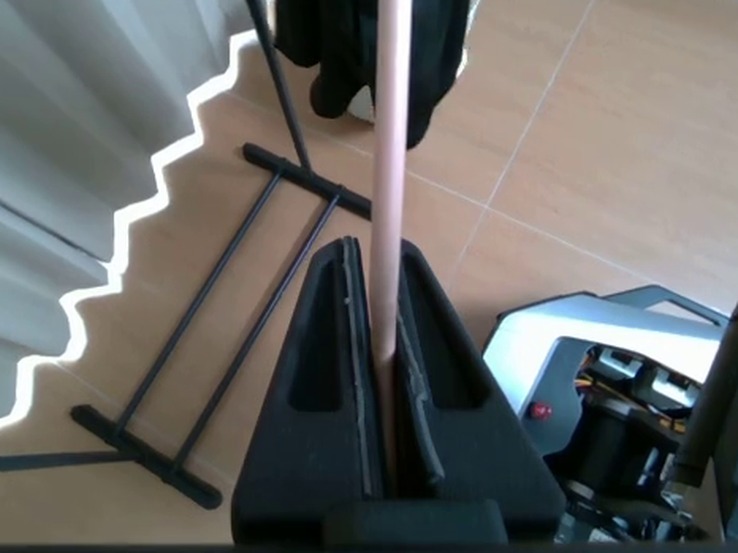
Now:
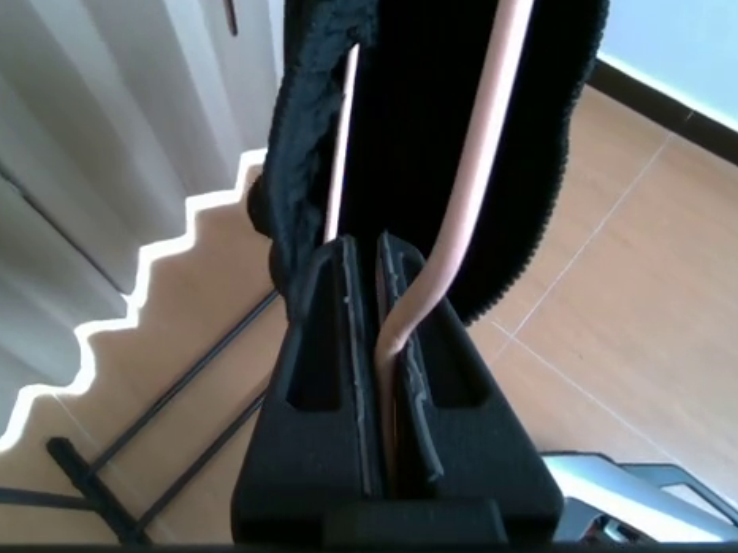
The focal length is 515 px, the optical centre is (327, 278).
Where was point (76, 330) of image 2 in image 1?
[61, 300]
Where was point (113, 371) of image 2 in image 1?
[108, 332]
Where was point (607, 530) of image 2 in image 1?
[602, 359]
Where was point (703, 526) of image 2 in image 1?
[688, 333]
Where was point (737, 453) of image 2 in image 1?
[715, 264]
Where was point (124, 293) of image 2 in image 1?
[103, 261]
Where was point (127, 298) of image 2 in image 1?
[107, 265]
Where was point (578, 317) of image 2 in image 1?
[547, 172]
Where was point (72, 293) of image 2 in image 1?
[49, 268]
